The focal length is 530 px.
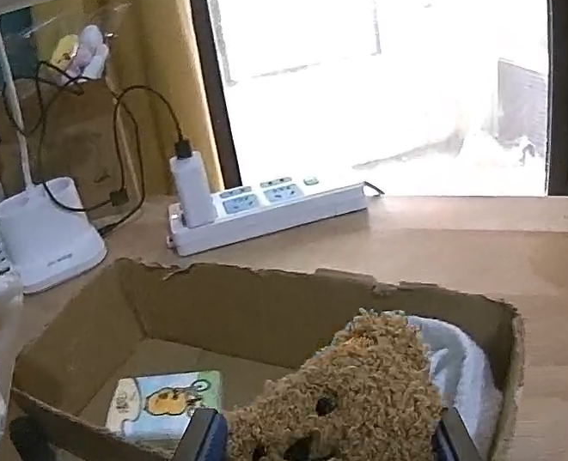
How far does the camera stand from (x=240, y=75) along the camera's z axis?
212.9cm

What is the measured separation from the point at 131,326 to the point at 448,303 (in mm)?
220

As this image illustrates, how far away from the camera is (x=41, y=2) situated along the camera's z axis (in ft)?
1.145

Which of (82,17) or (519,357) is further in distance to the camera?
(82,17)

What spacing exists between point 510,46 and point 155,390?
1.723 meters

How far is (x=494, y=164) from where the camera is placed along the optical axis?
2.203 meters

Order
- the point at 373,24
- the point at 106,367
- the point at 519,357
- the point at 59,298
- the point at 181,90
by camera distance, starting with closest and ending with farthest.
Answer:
the point at 519,357 < the point at 106,367 < the point at 59,298 < the point at 181,90 < the point at 373,24

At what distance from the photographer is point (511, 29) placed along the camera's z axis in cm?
155.2

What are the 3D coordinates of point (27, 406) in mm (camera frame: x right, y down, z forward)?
(-143, 93, 255)

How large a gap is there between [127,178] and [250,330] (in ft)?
1.121

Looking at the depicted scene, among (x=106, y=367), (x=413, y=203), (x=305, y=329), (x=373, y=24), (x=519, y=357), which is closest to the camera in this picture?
(x=519, y=357)

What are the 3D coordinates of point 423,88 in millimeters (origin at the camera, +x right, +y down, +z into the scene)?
(552, -581, 2042)

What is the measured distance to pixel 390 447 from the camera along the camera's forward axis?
10.2 centimetres

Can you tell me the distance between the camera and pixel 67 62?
0.525m

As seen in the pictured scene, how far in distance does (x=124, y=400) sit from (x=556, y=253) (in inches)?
13.15

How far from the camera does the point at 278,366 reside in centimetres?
32.3

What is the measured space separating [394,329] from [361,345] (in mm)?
11

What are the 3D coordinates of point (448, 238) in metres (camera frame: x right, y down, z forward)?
(0.140, 0.005, 0.436)

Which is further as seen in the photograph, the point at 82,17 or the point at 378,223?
the point at 82,17

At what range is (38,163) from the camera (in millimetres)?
517

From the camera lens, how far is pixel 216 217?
48.3 cm

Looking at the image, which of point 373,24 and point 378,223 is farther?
point 373,24
